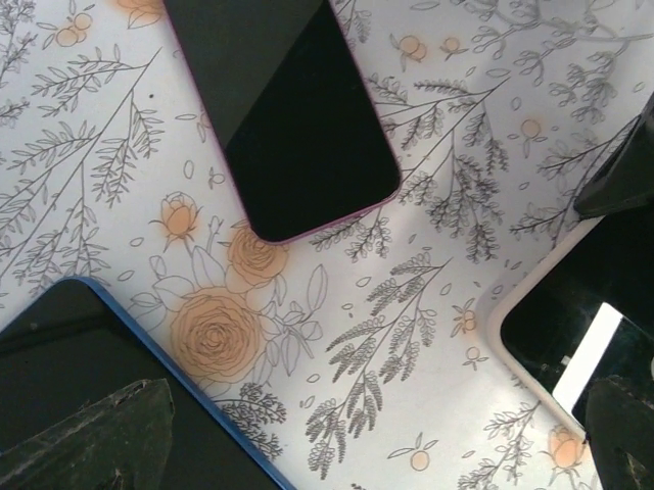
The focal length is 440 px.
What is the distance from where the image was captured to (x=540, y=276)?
0.18 meters

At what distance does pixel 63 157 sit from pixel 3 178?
28 millimetres

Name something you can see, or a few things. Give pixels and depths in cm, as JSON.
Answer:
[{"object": "pink-edged phone", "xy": [283, 112], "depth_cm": 19.9}, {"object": "blue-edged phone", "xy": [57, 368], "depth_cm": 19.2}]

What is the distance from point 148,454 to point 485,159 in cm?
17.4

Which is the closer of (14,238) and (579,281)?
(579,281)

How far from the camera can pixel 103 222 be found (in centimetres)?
20.7

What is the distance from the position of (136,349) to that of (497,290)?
0.16 metres

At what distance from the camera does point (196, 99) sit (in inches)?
8.26

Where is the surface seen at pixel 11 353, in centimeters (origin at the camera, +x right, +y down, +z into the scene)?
(-12.8, 4.5, 19.3)

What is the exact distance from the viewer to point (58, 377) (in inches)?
7.55

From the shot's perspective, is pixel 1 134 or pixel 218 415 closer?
pixel 218 415

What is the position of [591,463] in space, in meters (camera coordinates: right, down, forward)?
(0.117, 0.097, 0.184)

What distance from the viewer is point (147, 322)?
201 millimetres

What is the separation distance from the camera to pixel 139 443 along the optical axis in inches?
3.45

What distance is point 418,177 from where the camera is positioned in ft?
0.66

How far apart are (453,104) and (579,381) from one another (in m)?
0.14

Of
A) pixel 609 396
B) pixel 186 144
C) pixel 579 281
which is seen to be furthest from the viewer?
pixel 186 144

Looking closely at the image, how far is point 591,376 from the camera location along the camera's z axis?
0.588 feet
